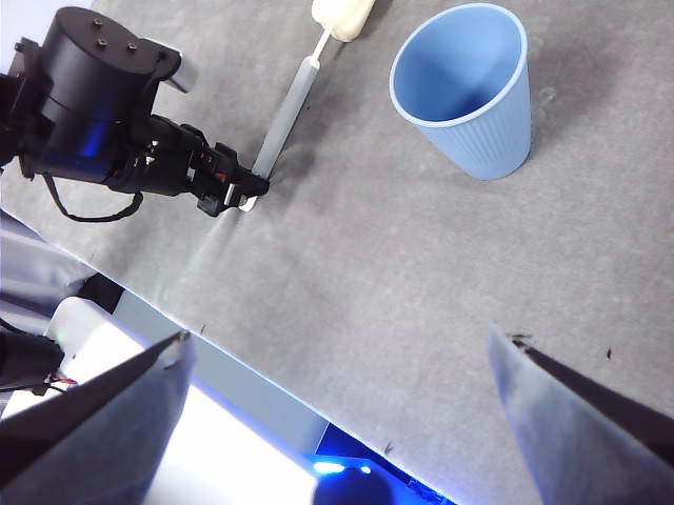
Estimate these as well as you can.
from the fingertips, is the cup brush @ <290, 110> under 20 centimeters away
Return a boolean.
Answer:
False
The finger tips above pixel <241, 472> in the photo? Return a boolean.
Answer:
True
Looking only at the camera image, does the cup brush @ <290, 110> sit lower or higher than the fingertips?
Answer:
Higher
